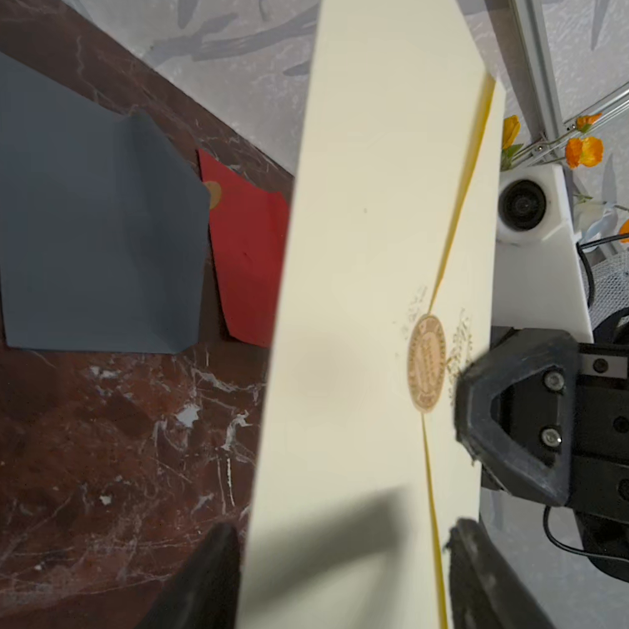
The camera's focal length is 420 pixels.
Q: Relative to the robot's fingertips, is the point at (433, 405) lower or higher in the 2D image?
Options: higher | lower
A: higher
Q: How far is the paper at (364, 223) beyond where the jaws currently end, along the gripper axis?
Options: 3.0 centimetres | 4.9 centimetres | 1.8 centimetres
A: 1.8 centimetres
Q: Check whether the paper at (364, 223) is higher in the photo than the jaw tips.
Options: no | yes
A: yes
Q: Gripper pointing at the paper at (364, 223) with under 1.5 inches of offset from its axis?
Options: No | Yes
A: No
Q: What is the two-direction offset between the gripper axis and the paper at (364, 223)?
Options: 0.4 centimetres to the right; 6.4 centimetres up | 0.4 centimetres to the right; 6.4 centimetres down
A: 0.4 centimetres to the right; 6.4 centimetres up
